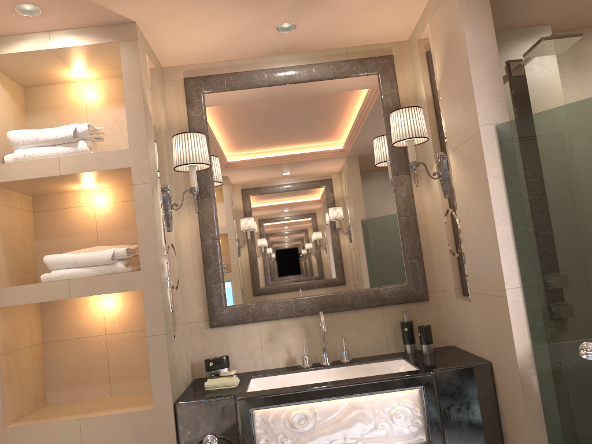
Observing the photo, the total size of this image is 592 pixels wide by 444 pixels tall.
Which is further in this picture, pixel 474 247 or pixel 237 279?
pixel 237 279

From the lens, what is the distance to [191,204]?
2678 mm

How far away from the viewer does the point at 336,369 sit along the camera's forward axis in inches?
97.7

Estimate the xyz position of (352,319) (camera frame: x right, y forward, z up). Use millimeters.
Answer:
(290, 2634, -503)

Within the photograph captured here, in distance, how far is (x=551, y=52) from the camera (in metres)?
2.48

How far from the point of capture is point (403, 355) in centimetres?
253

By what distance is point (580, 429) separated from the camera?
13.0 ft

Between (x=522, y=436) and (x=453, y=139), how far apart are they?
123 cm

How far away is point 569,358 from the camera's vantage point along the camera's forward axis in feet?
13.6

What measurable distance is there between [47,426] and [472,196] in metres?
1.98

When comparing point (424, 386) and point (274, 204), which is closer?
point (424, 386)

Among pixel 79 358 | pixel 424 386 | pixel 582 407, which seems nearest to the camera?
pixel 424 386

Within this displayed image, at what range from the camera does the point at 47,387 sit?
246 cm

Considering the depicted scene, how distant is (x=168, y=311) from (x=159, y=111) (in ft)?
3.21

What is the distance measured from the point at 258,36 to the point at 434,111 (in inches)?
36.9

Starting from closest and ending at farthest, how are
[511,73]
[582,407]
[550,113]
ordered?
[511,73] < [582,407] < [550,113]

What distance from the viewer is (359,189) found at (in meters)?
2.68

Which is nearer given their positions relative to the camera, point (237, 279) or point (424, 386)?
point (424, 386)

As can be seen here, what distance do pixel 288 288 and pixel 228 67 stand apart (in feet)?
4.02

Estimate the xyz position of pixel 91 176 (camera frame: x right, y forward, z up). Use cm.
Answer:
(-91, 227, 20)

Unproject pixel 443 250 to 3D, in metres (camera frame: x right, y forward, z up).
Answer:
(0.75, 2.61, -0.15)

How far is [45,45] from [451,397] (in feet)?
7.53

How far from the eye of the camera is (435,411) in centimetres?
207
